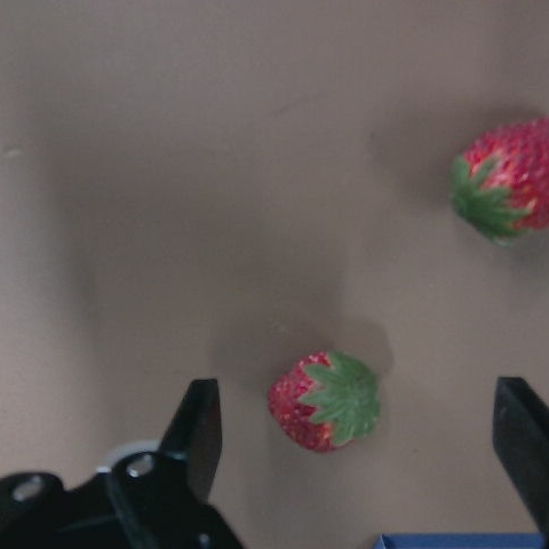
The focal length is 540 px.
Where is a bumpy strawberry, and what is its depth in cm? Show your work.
Position in the image: (323, 403)
Edge pixels: (279, 424), (374, 377)
Span in the image = sqrt((374 - 279)^2 + (424 - 377)^2) = 106 px
Physical span ≈ 3.4 cm
Depth = focal length * physical span / span in the image = 540 * 3.4 / 106 = 17.3 cm
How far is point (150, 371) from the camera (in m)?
0.187
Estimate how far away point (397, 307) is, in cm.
17.8
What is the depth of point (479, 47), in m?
0.146
